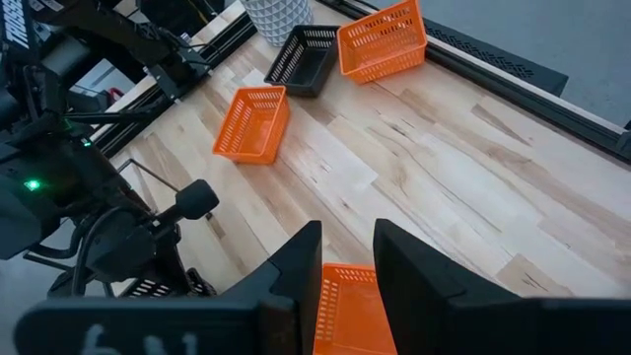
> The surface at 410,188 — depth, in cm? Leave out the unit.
50
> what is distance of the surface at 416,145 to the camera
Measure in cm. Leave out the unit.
53
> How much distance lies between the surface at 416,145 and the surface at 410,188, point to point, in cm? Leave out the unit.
8
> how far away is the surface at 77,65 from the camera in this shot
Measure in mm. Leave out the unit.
1006
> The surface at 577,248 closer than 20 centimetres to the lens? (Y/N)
N
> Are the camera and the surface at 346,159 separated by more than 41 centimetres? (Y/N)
Y
